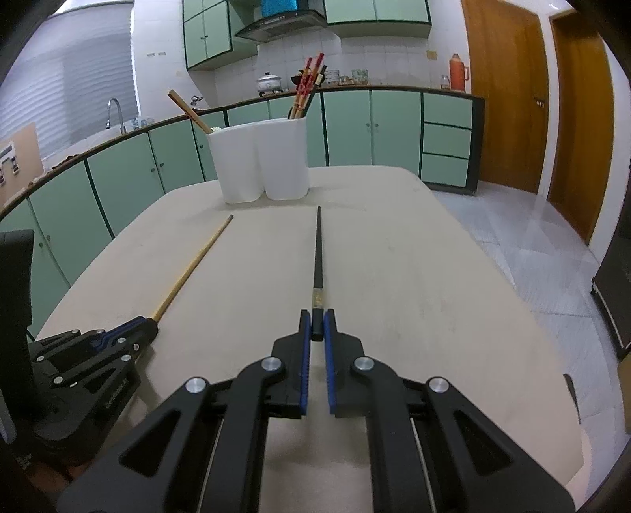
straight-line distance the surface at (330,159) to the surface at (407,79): 42.7 inches
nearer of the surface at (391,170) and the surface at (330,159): the surface at (391,170)
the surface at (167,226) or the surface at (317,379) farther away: the surface at (167,226)
